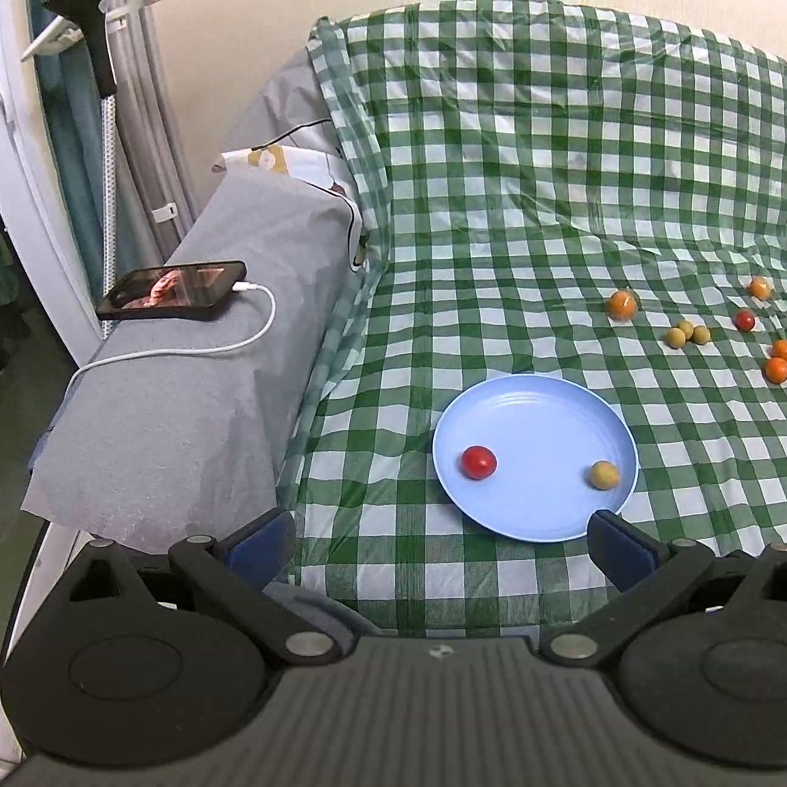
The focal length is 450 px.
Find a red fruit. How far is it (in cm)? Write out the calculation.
Location: (479, 462)
Endpoints: (464, 450), (490, 476)
Size in pixels = √((490 - 464)² + (476 - 450)²) = 37 px
Real size ≈ 3.3 cm
Depth = focal length × real size / size in pixels = 450 × 3.3 / 37 = 40.1 cm
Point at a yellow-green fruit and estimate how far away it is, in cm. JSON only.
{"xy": [603, 474], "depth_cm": 38.6}
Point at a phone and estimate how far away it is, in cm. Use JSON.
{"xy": [172, 291], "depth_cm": 34.8}
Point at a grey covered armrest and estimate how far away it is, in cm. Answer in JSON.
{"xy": [215, 394], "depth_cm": 31.3}
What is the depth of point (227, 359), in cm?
33.2
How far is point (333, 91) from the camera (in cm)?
54.8
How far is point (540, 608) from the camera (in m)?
0.331
